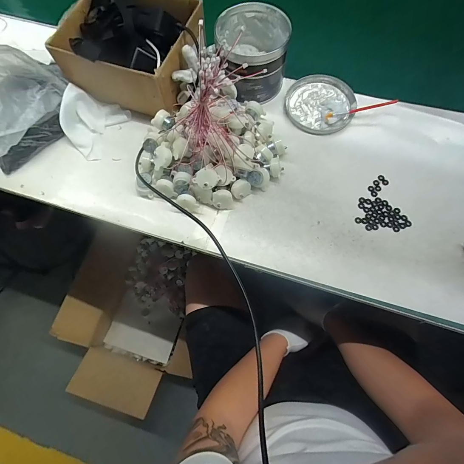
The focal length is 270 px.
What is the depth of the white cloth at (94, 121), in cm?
49.1
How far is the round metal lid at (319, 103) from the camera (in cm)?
51.3
